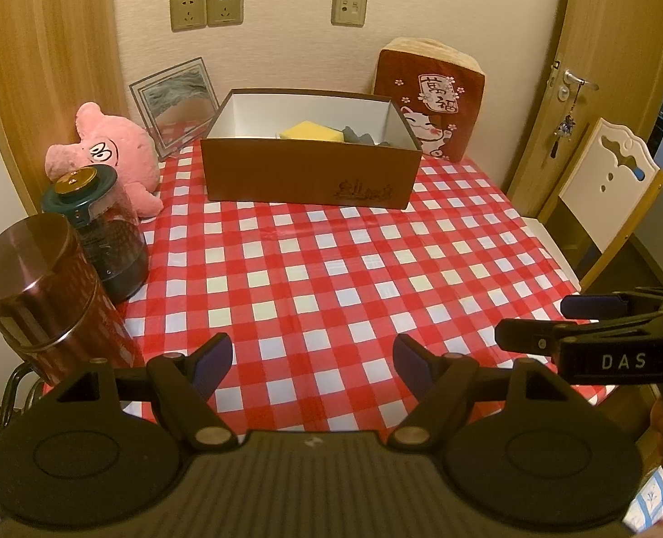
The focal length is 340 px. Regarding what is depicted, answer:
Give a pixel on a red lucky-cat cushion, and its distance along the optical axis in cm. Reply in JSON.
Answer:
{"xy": [437, 100], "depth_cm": 62.0}

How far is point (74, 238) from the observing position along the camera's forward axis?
206mm

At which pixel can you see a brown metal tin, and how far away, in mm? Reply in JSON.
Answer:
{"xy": [41, 295], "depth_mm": 172}

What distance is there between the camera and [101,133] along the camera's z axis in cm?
40.3

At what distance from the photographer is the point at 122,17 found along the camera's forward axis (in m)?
0.502

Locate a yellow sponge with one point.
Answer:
(310, 131)

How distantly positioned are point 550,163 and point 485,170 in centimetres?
26.1

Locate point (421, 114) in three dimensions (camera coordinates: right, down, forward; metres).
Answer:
(0.196, -0.328, 0.652)

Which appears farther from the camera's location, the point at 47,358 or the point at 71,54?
the point at 71,54

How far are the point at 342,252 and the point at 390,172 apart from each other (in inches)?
5.98

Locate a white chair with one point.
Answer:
(604,186)

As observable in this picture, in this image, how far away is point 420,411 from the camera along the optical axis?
70 millimetres

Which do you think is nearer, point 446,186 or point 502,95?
point 446,186

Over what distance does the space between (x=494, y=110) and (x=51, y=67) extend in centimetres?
118.0

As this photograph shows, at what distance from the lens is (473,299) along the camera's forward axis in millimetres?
448

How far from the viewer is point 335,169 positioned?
1.658ft

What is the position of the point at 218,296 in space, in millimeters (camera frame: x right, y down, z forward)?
(-143, 36, 413)

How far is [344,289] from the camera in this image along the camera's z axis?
1.455 feet

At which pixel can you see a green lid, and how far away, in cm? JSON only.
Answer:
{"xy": [69, 202], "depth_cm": 27.7}

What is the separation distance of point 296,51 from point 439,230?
21.91 inches

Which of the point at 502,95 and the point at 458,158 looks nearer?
the point at 458,158

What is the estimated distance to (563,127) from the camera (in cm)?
84.1

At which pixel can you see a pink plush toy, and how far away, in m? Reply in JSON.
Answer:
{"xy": [116, 154], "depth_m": 0.409}
